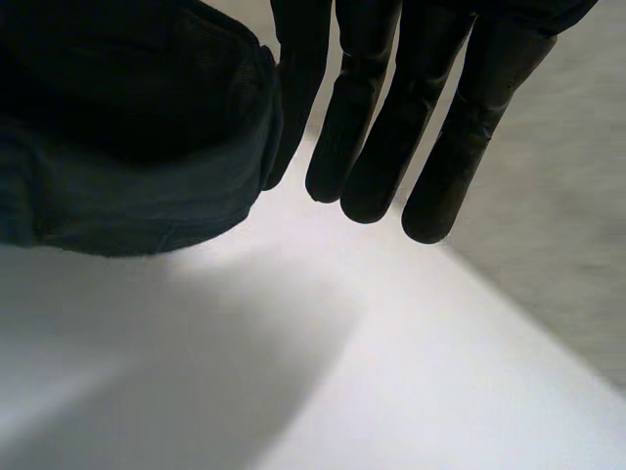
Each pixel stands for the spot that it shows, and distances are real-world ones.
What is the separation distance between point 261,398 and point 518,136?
50.0 centimetres

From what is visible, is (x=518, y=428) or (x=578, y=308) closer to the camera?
(x=518, y=428)

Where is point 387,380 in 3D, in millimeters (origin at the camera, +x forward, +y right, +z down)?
(263, 54, 102)

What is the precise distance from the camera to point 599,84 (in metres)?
0.475

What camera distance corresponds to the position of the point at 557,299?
0.539 metres

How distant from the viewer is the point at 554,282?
21.11 inches

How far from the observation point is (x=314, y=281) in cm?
30.9

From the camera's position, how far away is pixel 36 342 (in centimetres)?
15.7

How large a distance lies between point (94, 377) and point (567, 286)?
0.582 m

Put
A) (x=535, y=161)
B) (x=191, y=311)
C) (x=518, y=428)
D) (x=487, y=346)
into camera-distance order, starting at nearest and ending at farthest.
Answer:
(x=191, y=311) → (x=518, y=428) → (x=487, y=346) → (x=535, y=161)

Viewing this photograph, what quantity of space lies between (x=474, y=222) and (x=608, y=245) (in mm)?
166

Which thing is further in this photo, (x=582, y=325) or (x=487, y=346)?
(x=582, y=325)

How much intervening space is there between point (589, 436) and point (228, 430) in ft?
1.308

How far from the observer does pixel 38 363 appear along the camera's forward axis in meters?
0.152

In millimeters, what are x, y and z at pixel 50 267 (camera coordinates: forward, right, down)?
(187, -127, 18)

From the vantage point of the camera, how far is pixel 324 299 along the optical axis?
297 millimetres

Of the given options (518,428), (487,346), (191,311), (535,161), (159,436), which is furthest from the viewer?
(535,161)

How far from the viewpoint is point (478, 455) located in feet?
0.838

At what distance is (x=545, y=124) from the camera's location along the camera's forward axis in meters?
0.507

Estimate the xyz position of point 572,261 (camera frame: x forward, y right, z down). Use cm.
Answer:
(52.2, 36.0, 4.1)

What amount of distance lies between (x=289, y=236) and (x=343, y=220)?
4.98 inches

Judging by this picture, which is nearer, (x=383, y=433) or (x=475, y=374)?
(x=383, y=433)

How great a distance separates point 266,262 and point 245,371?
4.07 inches
